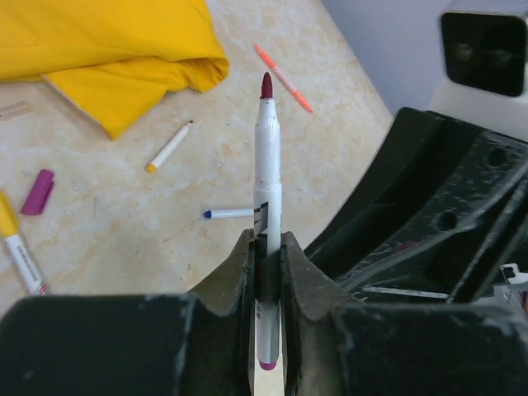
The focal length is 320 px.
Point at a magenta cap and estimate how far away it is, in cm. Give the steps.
Position in the image: (35, 202)
Edges: (30, 214), (51, 171)
Size in the image = √((51 - 30)² + (214 - 171)²) = 48 px
Real size ≈ 4.0 cm
Distance from the camera = focal length × real size / size in the image = 320 × 4.0 / 48 = 26.7 cm
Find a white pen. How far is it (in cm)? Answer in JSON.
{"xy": [154, 164], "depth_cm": 33.5}
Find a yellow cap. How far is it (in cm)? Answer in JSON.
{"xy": [8, 219], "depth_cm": 24.9}
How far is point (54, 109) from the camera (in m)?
0.303
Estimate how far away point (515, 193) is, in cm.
12.9
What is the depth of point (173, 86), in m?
0.350
